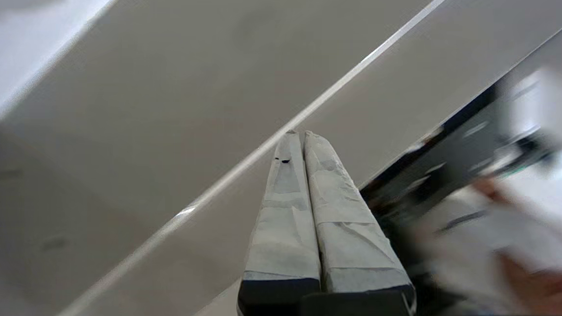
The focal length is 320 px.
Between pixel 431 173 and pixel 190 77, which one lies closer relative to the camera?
pixel 190 77

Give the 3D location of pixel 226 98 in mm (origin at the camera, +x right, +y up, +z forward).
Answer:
(-36, 39, 209)

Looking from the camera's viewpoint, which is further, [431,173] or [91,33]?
[431,173]

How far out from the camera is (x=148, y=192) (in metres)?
0.215

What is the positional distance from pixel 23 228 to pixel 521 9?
0.355 m

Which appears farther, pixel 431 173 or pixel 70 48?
pixel 431 173

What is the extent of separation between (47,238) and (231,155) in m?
0.153

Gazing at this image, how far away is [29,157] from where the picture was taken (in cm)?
23.4

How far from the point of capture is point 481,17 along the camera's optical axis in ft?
0.595

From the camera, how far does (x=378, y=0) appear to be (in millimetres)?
190

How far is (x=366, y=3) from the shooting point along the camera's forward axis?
0.627 ft

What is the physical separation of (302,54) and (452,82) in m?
0.089

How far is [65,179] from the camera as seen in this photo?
8.98 inches

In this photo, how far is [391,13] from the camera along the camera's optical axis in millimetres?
189

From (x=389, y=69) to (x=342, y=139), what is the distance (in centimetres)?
4.9

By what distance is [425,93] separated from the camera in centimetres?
18.6

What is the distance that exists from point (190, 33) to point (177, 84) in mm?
35

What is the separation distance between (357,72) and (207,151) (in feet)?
0.349

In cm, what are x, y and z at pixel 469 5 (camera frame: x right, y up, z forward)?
(10.7, 8.6, 18.2)

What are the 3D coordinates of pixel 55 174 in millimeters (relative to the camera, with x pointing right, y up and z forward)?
(-165, -12, 230)

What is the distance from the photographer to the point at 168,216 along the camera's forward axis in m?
0.210
